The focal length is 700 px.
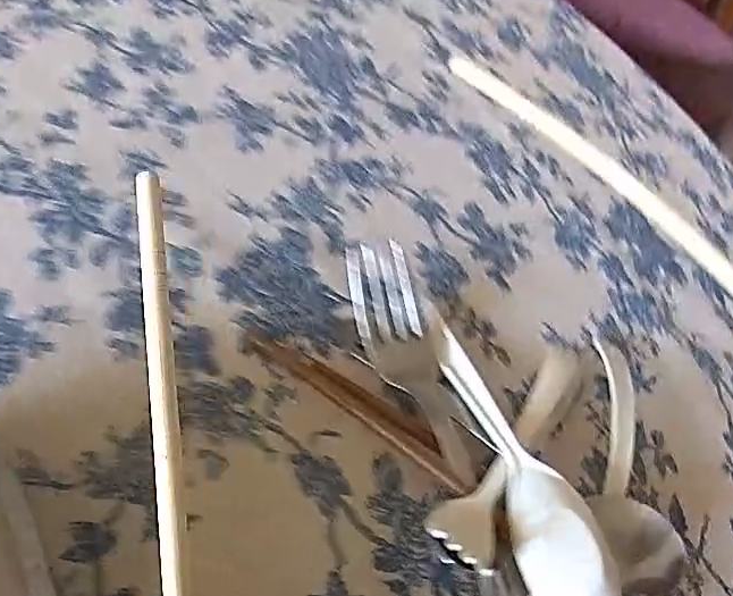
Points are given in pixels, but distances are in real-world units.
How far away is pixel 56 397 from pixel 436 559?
5.78 inches

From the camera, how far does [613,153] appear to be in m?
0.447

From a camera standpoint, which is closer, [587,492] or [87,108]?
[587,492]

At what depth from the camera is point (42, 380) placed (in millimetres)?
232

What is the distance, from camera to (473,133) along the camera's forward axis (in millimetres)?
407

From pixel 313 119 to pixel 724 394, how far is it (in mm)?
255

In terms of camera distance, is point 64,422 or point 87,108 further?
point 87,108

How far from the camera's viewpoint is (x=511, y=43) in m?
0.514

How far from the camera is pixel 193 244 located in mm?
292

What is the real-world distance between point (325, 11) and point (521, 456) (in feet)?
1.159

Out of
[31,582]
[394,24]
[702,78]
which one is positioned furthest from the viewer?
[702,78]

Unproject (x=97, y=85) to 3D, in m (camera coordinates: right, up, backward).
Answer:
(-0.138, 0.124, -0.355)

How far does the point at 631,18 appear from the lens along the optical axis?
37.85 inches

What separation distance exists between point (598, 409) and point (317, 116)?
0.668ft

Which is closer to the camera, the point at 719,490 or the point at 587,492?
the point at 587,492

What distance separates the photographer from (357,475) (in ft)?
0.796

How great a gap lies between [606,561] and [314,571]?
98mm

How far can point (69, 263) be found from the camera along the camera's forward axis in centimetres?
26.9

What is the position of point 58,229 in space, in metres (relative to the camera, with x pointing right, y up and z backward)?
(-0.129, 0.034, -0.280)

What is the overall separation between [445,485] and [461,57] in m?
0.329

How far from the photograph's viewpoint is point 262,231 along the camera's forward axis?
1.008ft

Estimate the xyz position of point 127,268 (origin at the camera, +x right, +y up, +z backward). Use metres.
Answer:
(-0.096, 0.014, -0.275)

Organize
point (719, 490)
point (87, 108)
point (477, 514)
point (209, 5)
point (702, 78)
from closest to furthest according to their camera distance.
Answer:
point (477, 514) → point (719, 490) → point (87, 108) → point (209, 5) → point (702, 78)
